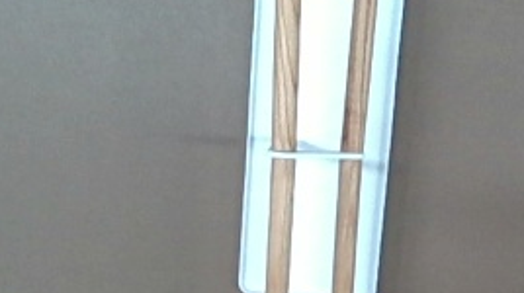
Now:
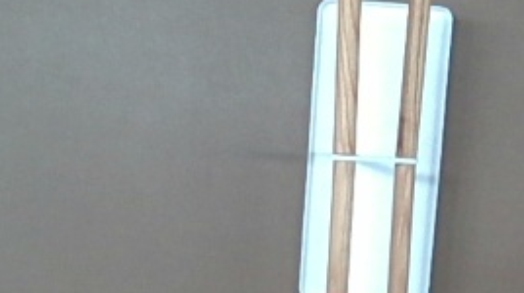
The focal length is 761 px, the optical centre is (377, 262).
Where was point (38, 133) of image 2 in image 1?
out of view
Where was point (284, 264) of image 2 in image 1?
[222, 256]
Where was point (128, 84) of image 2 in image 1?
[45, 59]
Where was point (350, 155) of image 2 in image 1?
[290, 152]
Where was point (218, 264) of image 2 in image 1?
[150, 256]
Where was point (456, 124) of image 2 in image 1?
[407, 107]
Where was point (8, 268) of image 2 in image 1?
out of view
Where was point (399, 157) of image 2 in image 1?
[344, 152]
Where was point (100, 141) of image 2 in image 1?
[16, 121]
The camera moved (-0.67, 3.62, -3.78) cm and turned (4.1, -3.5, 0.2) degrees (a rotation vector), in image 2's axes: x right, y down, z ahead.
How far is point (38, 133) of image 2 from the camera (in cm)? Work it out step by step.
Match in image 1: out of view, so can't triangulate
Depth by eye ≈ 62.0 cm
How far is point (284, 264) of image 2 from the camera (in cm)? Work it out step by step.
Match in image 1: (222, 256)
Lens distortion: small
Without the rotation = (222, 256) rotated by (-4.1, 3.5, -0.2) degrees = (270, 311)
Parallax in y = 311 - 264 = 47 px
Pixels from centre = 311 - 262 = 49 px
Depth = (focal length × move down - pixels from centre × move ahead) / parallax = (761 × 3.62 - 49 × (-3.78)) / 47 = (2754.82 - (-185.22)) / 47 = 2940.04 / 47 = 62.6 cm
